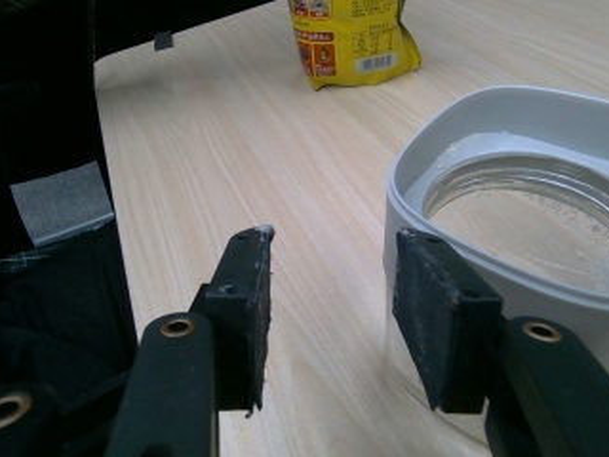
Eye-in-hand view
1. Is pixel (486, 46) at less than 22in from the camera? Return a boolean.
true
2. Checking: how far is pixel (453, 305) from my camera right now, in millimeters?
70mm
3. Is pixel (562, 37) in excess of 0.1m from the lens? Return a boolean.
true
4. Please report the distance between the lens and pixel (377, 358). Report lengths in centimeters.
19cm
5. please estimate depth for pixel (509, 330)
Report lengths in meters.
0.07m
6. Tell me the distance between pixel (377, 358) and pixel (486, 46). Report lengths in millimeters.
306mm
